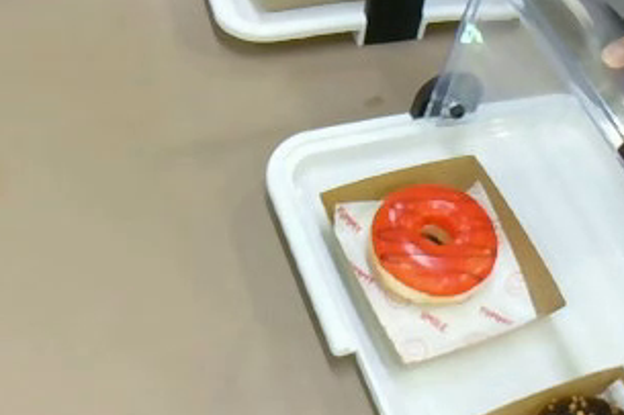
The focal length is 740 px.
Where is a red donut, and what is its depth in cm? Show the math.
Location: (432, 234)
Edges: (371, 243), (496, 243)
Size in pixels = 496 - 371 = 125 px
True size: about 8.6 cm
Depth = focal length * true size / size in pixels = 740 * 8.6 / 125 = 50.9 cm
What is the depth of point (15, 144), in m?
0.52
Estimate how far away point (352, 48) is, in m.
0.63
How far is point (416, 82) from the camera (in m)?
0.63
